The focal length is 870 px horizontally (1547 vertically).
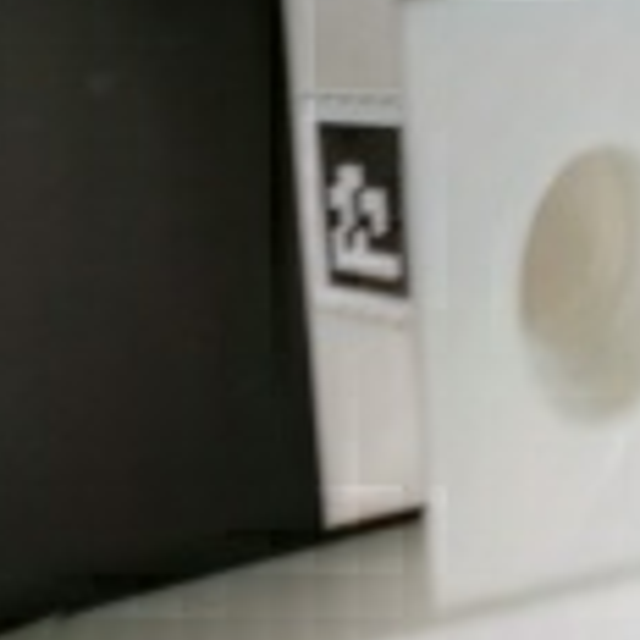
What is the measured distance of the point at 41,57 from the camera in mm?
175

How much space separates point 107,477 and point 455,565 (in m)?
0.088

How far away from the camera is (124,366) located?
0.188 m

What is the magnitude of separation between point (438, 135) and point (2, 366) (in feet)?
0.351

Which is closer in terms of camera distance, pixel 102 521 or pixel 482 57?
pixel 482 57

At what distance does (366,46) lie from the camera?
16.7cm

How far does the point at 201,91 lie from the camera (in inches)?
7.04

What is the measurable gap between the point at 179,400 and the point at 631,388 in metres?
0.096

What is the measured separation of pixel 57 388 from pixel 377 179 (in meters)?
0.074

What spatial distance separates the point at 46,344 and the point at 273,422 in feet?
0.161

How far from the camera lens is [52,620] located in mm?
197

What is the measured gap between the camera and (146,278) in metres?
0.185

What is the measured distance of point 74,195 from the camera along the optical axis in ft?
0.593

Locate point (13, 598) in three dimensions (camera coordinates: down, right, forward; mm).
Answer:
(35, -69, 196)

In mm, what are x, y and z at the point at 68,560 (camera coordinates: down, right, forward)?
(30, -56, 195)

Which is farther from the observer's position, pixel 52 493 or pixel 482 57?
pixel 52 493

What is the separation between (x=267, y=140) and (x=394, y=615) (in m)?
0.062

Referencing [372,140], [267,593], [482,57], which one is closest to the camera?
[482,57]

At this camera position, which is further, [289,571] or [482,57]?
[289,571]

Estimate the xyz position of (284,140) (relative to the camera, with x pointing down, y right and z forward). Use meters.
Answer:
(-0.021, -0.007, 0.181)

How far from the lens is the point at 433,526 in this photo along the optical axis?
13.5 centimetres

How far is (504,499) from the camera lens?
135 mm

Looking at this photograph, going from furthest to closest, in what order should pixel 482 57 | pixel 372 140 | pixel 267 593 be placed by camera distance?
pixel 267 593 > pixel 372 140 > pixel 482 57
